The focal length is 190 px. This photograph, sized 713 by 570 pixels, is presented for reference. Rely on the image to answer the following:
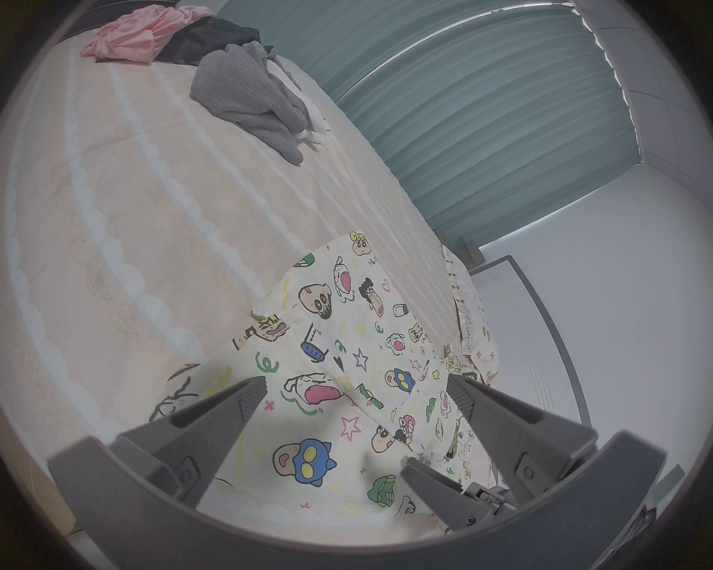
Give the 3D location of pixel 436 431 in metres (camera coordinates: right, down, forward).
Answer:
(0.147, 0.264, 0.279)

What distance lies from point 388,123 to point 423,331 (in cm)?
137.4

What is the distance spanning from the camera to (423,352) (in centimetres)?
34.8

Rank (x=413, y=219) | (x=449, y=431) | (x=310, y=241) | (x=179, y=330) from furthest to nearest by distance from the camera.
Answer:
(x=413, y=219) > (x=449, y=431) > (x=310, y=241) > (x=179, y=330)

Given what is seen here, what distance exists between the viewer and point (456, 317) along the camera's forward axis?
73.6 cm

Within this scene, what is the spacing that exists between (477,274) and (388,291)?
1.35 meters

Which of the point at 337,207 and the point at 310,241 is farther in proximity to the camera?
the point at 337,207

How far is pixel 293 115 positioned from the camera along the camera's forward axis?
24.6 centimetres

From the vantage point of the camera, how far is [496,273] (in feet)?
4.01

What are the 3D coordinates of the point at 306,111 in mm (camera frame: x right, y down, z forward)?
(-89, -323, 276)

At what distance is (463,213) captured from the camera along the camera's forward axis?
142.0cm

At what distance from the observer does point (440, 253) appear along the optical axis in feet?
3.50

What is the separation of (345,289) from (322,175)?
0.806 ft

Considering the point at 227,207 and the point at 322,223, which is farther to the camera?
the point at 322,223

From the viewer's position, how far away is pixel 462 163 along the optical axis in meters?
1.15

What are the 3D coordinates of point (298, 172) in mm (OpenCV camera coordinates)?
(-94, -186, 284)

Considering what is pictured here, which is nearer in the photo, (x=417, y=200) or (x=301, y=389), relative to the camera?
(x=301, y=389)

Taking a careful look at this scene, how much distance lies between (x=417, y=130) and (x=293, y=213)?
1372 millimetres

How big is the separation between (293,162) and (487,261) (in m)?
1.63

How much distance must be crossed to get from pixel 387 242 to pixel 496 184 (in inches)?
56.31

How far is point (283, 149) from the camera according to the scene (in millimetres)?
263

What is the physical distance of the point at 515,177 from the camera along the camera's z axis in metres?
1.09

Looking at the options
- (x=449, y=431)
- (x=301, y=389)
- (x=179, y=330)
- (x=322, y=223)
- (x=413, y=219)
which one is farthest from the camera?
(x=413, y=219)
